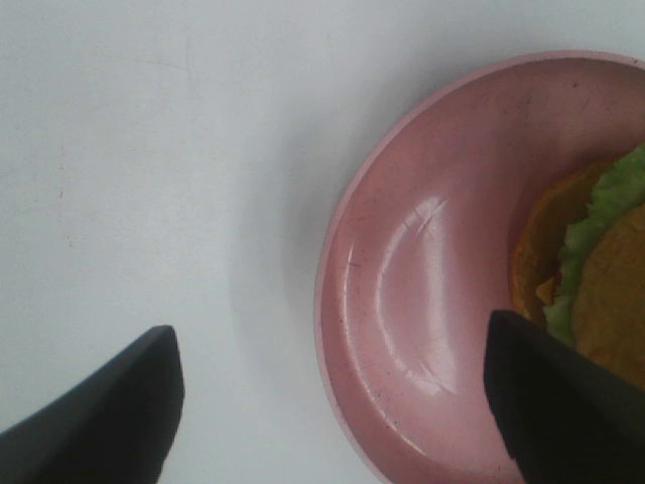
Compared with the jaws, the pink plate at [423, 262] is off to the right.
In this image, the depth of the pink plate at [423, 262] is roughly 23 cm.
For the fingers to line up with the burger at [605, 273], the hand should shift 9 cm right.
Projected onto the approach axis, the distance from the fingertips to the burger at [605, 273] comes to 5 cm.
